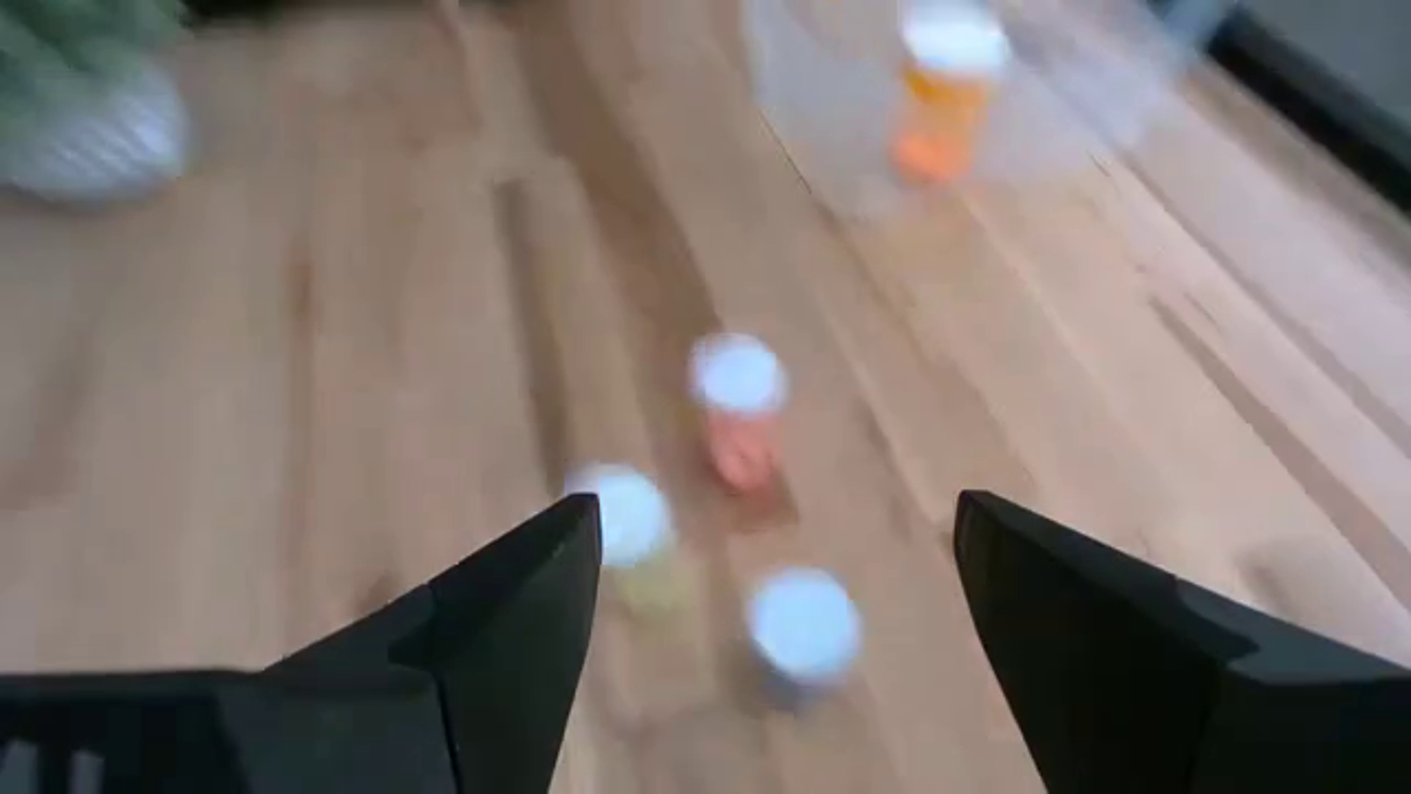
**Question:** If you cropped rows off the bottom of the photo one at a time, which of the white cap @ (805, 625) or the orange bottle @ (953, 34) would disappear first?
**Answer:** the white cap

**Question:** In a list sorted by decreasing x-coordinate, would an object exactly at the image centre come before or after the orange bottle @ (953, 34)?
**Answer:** after

